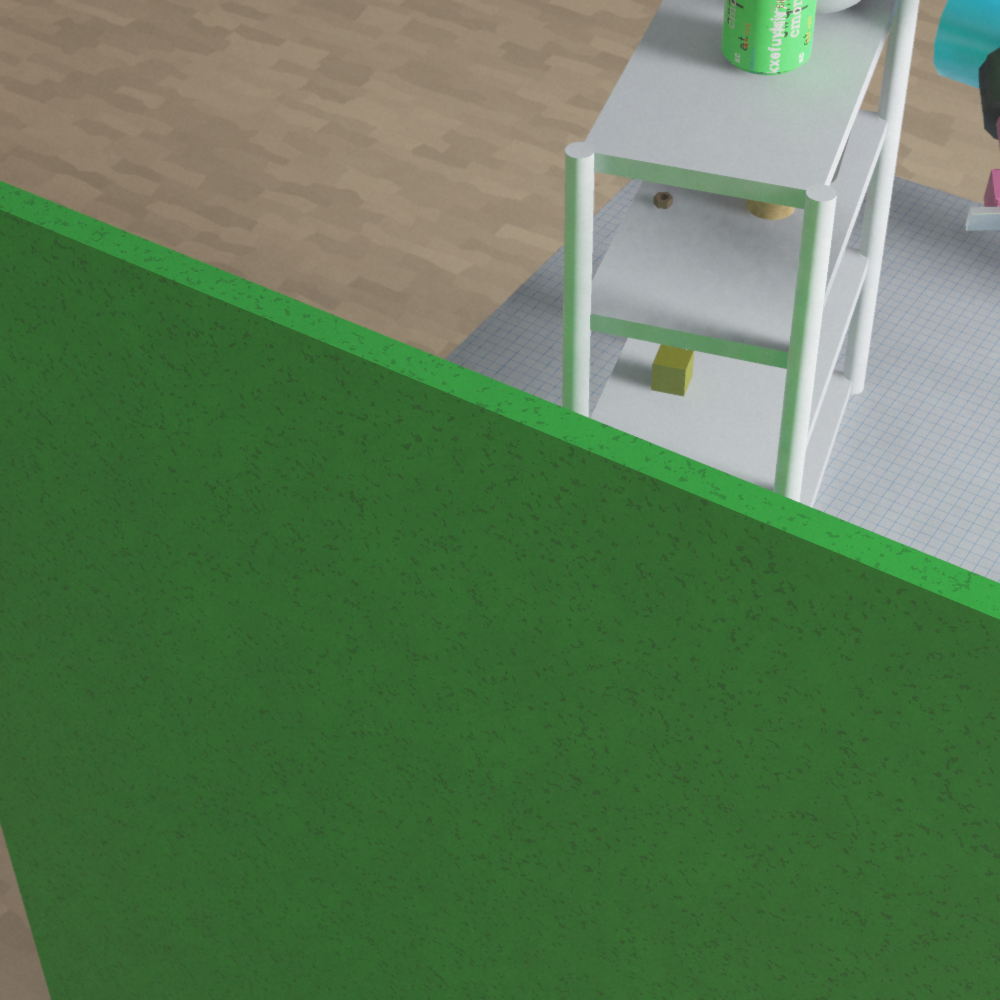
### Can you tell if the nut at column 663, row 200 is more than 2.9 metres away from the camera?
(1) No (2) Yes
1

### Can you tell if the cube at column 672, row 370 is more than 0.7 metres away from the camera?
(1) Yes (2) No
1

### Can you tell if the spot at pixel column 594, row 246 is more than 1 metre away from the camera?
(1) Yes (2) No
1

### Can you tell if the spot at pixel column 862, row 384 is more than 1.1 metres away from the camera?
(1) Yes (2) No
1

